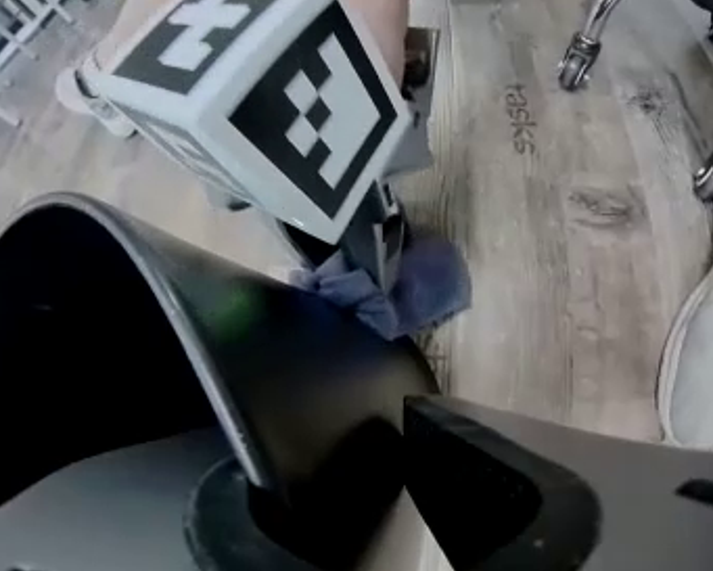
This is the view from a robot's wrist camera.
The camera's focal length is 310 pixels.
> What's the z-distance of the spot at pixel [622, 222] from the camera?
0.242 metres
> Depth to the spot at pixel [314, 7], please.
0.066 metres
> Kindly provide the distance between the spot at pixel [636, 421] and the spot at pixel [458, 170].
0.296 metres
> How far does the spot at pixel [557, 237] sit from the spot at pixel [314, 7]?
0.282 metres
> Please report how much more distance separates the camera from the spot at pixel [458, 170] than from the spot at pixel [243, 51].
0.237 metres
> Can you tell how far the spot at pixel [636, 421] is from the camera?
0.211 metres
